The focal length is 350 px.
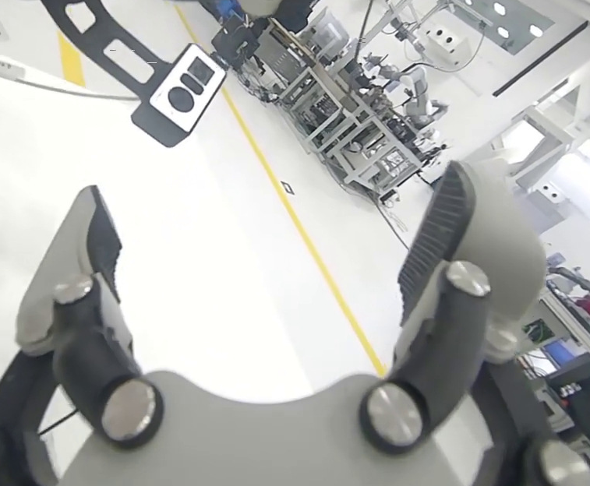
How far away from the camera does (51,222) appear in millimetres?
318

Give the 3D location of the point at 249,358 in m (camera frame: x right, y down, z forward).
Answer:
(-0.058, 0.129, 0.446)

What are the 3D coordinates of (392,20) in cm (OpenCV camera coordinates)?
(121.5, -276.1, 390.6)

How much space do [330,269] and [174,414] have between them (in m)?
2.502

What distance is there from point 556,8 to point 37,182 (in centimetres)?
757.6

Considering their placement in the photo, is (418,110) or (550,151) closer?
(418,110)

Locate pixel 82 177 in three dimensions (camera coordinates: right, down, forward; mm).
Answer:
(-246, -75, 371)

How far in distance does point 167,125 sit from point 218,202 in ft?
1.251

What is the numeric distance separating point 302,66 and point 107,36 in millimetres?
4365

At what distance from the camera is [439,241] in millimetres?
89

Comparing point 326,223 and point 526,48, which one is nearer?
point 326,223

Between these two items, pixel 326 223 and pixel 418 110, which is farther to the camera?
pixel 418 110

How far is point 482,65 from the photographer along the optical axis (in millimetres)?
5732

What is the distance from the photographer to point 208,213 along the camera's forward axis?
540 mm

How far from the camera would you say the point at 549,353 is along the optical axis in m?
3.083

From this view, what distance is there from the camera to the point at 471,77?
5812 millimetres

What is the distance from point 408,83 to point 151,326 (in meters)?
4.015

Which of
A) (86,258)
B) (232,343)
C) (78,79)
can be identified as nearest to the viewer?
(86,258)

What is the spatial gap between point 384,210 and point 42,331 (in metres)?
4.805

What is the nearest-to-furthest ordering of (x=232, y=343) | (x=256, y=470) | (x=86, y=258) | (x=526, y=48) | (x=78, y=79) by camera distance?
(x=256, y=470) → (x=86, y=258) → (x=232, y=343) → (x=78, y=79) → (x=526, y=48)

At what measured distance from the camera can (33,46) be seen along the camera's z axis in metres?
1.391

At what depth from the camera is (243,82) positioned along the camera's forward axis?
11.958 feet

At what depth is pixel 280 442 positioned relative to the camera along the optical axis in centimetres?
6.3
